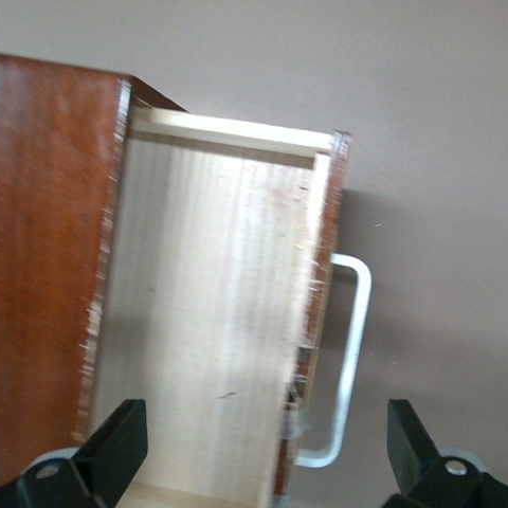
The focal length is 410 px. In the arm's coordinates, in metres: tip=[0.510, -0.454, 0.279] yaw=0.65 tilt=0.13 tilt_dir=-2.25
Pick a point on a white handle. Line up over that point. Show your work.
White handle: at (323, 457)
Going straight down, the gripper lands at: (298, 334)
Gap right in the image ≈ 0.012 m
Gap up in the image ≈ -0.110 m
Image right, in the arm's axes = (cos(yaw), sin(yaw)) = (cos(0.65), sin(0.65)) = (0.796, 0.605)
Image up, in the arm's axes = (-sin(yaw), cos(yaw)) = (-0.605, 0.796)
Move = gap right * image right + gap up * image up = 0.012 * (0.796, 0.605) + (-0.110) * (-0.605, 0.796) = (0.076, -0.080) m
Target = tip + move = (0.510, -0.454) + (0.076, -0.080) = (0.586, -0.534) m
Length of the move = sqrt(0.076^2 + (-0.080)^2) = 0.110 m
Lined up already (within 0.02 m)? 0.110 >= 0.02, so no
